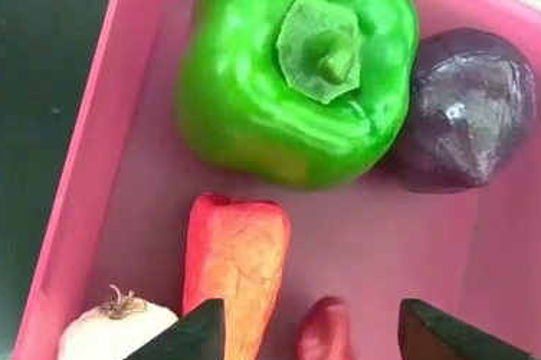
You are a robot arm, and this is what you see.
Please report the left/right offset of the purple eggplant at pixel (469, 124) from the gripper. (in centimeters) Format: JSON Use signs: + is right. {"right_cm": 5.8}
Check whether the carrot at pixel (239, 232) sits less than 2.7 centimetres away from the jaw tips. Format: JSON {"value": false}
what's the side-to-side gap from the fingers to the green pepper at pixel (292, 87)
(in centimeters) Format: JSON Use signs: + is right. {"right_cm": -0.7}
